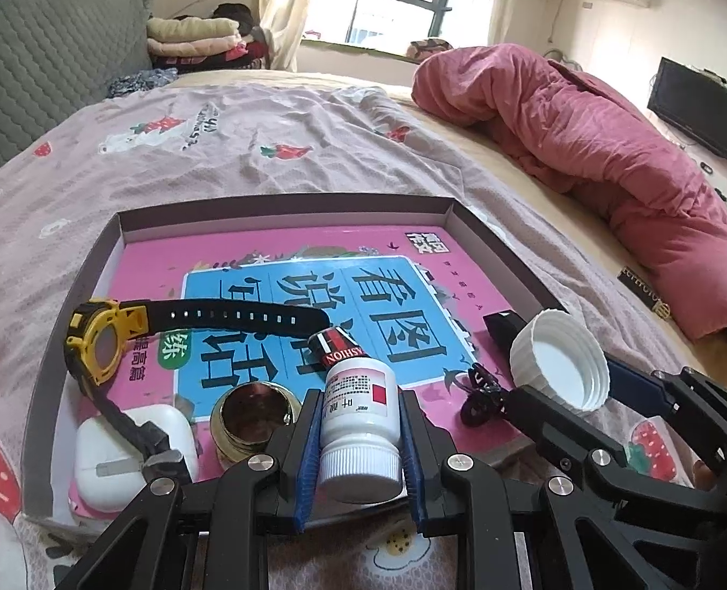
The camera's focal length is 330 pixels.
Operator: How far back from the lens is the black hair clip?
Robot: 15.1 cm.
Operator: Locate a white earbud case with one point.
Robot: (128, 450)
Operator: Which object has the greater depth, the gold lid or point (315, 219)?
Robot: Point (315, 219).
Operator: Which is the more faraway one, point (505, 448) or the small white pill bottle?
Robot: Point (505, 448).
